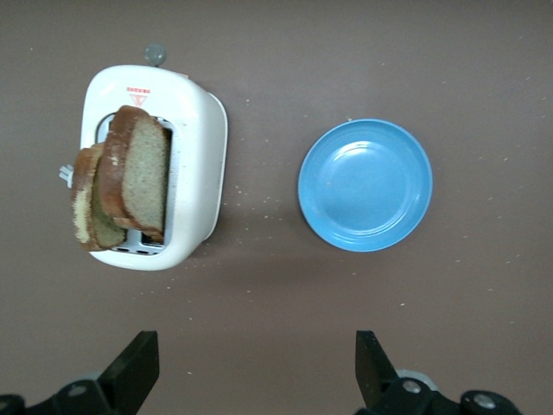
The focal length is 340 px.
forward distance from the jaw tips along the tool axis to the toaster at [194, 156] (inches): 8.0
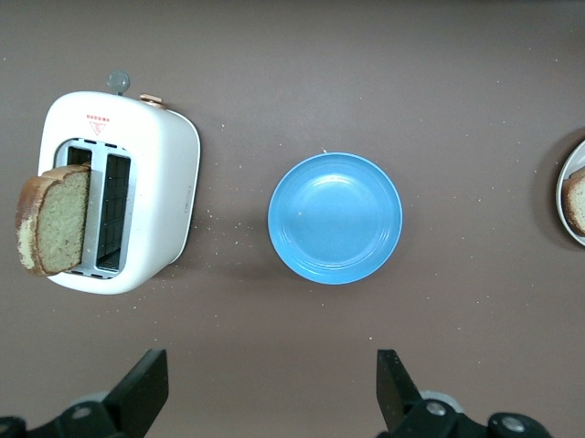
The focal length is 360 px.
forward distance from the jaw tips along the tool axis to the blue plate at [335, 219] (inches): 15.0
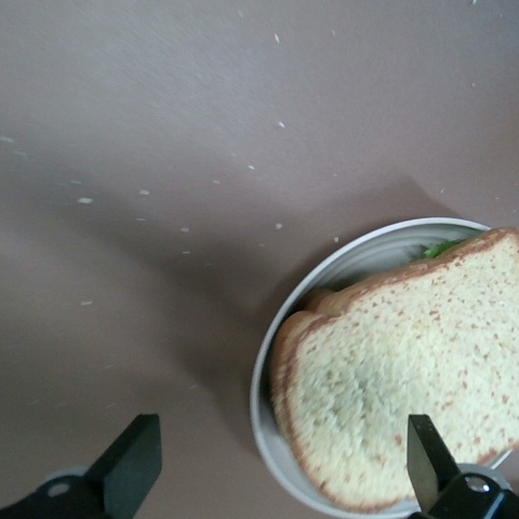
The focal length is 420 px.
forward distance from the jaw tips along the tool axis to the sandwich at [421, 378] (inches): 1.6
